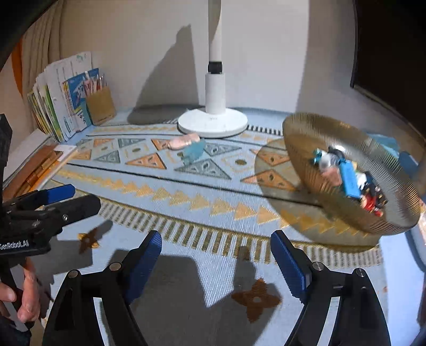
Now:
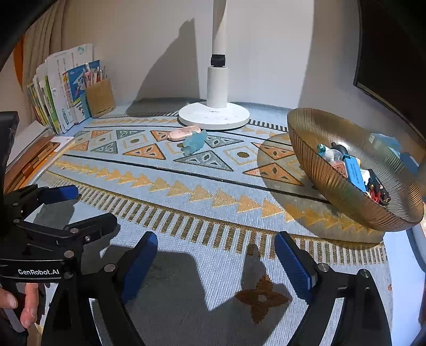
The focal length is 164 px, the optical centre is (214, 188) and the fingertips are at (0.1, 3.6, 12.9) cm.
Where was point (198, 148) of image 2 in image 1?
[198, 156]
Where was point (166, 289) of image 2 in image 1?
[168, 291]
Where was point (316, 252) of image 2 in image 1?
[310, 256]
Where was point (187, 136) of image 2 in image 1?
[186, 144]
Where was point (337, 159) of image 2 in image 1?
[333, 163]
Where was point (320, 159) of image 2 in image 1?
[313, 165]
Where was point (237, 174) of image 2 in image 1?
[235, 182]
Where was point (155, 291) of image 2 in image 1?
[159, 293]
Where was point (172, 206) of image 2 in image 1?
[173, 215]
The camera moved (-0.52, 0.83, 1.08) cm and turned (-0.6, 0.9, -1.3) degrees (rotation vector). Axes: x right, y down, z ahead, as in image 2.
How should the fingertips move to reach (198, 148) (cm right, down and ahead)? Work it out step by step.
Match in image 1: (198, 156)
Lens distortion: small
With the camera's turn undone = (198, 156) rotated by (0.6, -0.9, 1.3) degrees = (196, 154)
Parallax in y = 154 − 148 = 6 px, too small to triangulate
Depth ≈ 24.7 cm
Right of the camera ≈ -2.4 cm
Down from the camera ≈ -6.2 cm
Offset = (right, down, depth) − fingertips = (-2.4, -6.2, 24.7) − (0.1, 3.6, 12.9) = (-2.5, -9.8, 11.8) cm
Between the fingers? no
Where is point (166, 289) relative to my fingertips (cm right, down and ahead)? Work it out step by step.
Match in image 1: (168, 291)
Lens distortion: too large to triangulate
Depth ≈ 11.2 cm
Right of the camera ≈ -4.0 cm
Down from the camera ≈ 8.2 cm
Offset = (right, down, depth) − fingertips = (-4.0, 8.2, 11.2) − (0.1, 3.6, 12.9) = (-4.1, 4.6, -1.7) cm
Between the fingers? no
